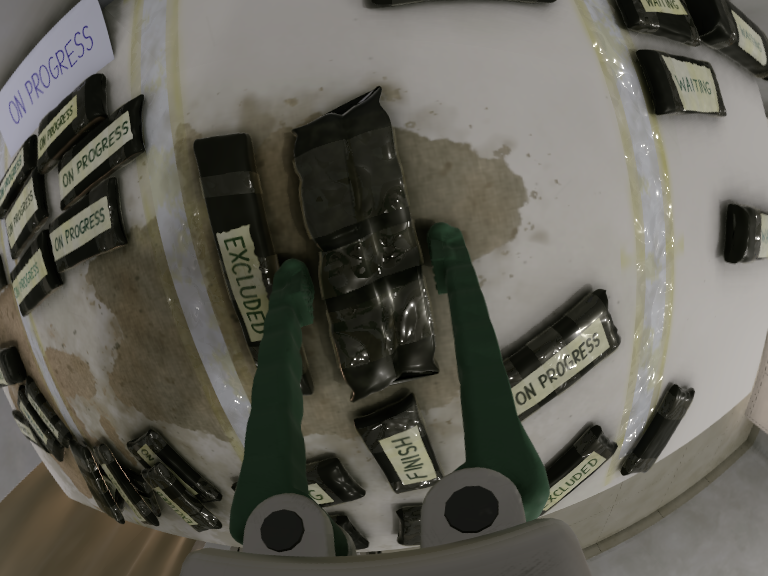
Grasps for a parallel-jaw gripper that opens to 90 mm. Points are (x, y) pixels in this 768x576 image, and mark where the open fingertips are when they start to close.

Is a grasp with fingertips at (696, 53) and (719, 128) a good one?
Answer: No

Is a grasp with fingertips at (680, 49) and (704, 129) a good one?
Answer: Yes

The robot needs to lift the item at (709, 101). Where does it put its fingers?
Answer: [[667, 47], [694, 128]]

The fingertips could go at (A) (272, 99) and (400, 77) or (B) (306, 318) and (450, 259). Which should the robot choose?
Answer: B

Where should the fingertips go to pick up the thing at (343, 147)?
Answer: [[305, 259], [434, 232]]

